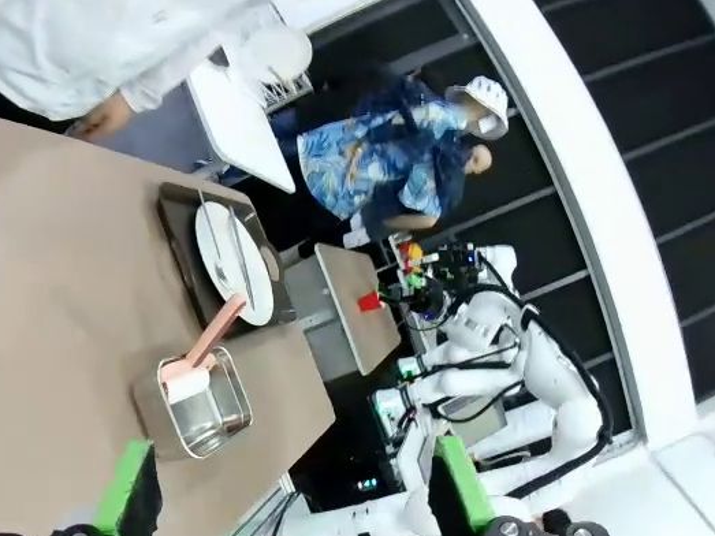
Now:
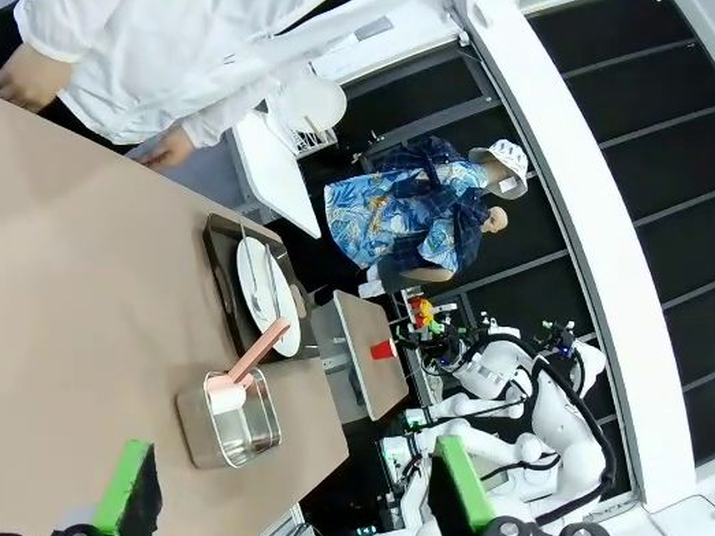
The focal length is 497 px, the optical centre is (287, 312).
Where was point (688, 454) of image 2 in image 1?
[688, 391]
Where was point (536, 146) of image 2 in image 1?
[516, 82]
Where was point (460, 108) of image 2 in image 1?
[436, 48]
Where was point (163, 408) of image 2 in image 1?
[119, 400]
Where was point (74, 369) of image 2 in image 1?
[13, 377]
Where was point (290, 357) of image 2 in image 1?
[263, 325]
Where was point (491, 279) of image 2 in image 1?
[478, 220]
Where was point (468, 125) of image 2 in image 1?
[445, 63]
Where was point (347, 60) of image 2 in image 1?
[315, 6]
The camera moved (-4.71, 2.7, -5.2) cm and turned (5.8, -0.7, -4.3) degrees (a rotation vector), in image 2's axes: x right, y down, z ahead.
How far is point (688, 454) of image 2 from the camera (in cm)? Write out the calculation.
Same point in image 1: (688, 391)
Lens distortion: too large to triangulate
Depth by eye ~ 324.0 cm
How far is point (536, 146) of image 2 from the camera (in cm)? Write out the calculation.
Same point in image 1: (516, 82)
Lens distortion: too large to triangulate
Depth by eye ~ 382.1 cm
